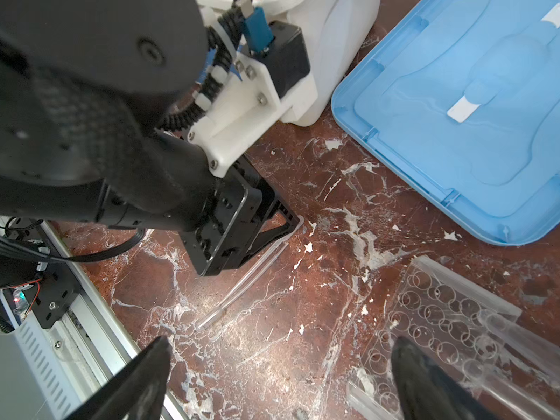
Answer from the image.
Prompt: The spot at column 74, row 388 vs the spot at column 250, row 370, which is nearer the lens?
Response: It's the spot at column 250, row 370.

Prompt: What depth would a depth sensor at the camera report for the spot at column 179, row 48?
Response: 6.7cm or so.

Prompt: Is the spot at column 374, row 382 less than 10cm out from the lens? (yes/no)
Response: no

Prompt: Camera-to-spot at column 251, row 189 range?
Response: Depth: 13.9cm.

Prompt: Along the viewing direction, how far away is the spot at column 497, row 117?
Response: It's 25.0cm away.

